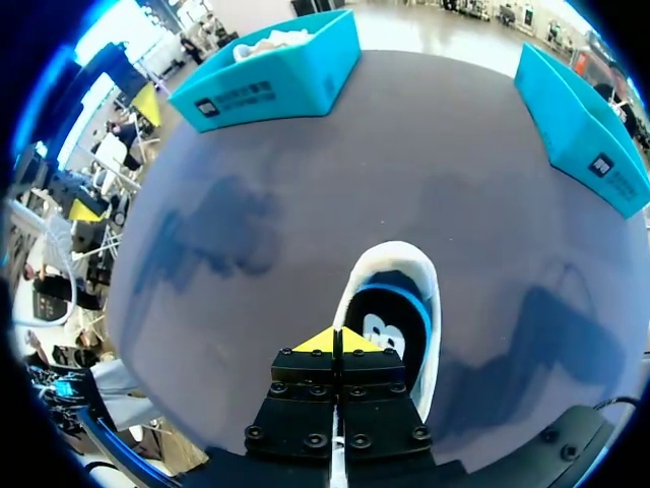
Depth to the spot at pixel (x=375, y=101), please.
Maybe 30.1 cm.
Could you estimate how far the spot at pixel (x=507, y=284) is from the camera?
The depth is 18.9 cm.
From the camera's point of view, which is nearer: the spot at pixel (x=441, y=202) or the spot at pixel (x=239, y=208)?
Looks like the spot at pixel (x=441, y=202).
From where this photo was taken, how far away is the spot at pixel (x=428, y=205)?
Close to 23.4 cm.
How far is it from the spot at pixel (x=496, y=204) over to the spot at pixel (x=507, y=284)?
Approximately 10.1 cm.
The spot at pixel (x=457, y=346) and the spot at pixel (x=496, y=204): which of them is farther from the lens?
The spot at pixel (x=496, y=204), by depth.
